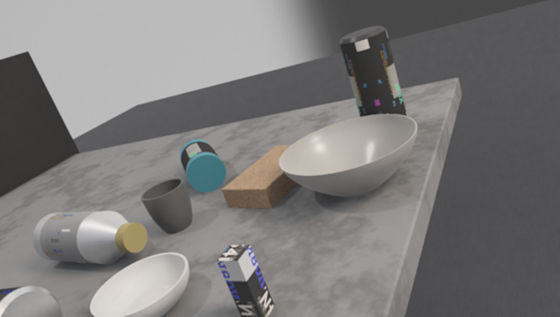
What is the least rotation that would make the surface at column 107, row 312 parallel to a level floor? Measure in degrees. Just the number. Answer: 49
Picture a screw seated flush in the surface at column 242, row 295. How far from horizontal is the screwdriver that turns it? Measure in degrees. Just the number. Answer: 0
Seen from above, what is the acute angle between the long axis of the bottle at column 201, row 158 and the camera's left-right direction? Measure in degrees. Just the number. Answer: 72
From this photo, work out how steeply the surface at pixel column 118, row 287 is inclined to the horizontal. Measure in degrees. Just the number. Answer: 60
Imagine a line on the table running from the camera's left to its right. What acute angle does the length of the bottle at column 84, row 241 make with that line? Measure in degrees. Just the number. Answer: 30
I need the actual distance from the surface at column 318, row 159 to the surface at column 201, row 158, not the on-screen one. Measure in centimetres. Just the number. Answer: 15.8
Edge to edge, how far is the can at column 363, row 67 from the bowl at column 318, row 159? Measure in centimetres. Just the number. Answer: 1.1
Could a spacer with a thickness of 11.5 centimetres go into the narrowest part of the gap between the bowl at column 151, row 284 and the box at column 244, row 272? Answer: No
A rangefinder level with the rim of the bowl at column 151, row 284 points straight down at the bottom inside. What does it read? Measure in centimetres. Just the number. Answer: 2.2
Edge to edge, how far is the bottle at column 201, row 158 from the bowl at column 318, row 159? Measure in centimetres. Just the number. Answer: 12.0
